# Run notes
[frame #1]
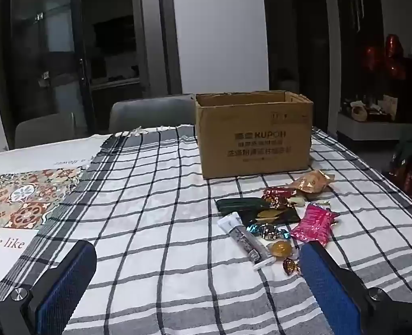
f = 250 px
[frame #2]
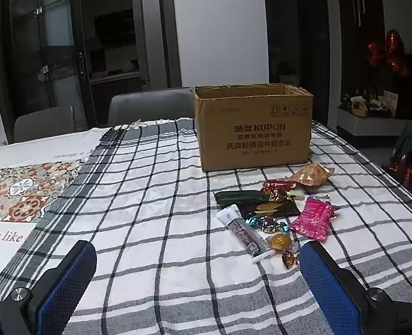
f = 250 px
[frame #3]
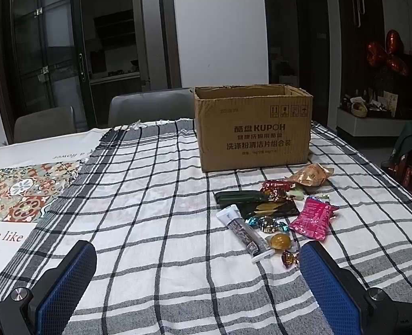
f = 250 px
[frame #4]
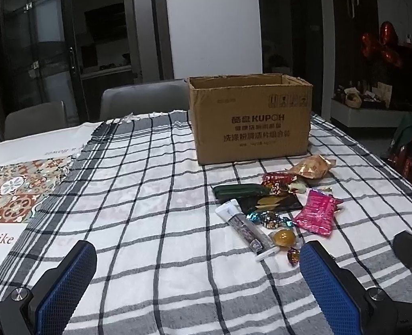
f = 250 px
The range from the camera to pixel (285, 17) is 312 cm.
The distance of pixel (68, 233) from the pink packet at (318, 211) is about 36 cm.
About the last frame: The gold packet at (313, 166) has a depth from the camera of 39 cm.
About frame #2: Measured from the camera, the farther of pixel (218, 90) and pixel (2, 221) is pixel (218, 90).
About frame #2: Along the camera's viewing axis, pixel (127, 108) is 92 cm out.
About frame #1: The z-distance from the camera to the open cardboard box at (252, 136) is 46 cm.
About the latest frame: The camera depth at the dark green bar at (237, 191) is 36 cm.
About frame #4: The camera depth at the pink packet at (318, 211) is 30 cm.
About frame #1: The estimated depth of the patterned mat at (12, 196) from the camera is 48 cm.
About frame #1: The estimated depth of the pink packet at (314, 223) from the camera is 32 cm.
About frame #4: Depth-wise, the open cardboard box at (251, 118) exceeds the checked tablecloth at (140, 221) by 10 cm.
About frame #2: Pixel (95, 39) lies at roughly 315 cm from the camera.
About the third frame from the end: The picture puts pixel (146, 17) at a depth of 150 cm.
